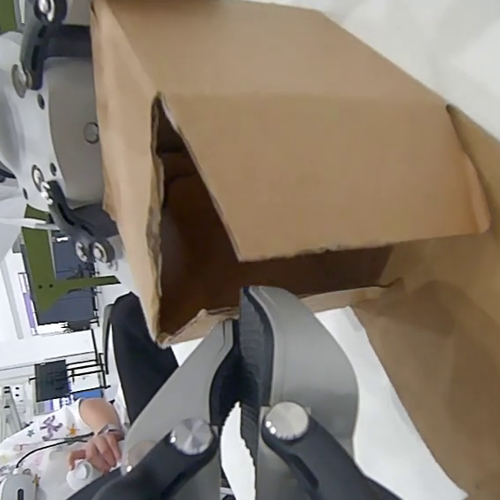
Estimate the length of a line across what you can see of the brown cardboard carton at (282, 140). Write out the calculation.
True size ≈ 9.4 cm
Endpoints: (254, 3), (315, 295)
Size in pixels = sqrt((315 - 254)^2 + (295 - 3)^2) = 298 px
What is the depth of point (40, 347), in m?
4.796
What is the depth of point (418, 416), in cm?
14.1
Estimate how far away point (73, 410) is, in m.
0.976
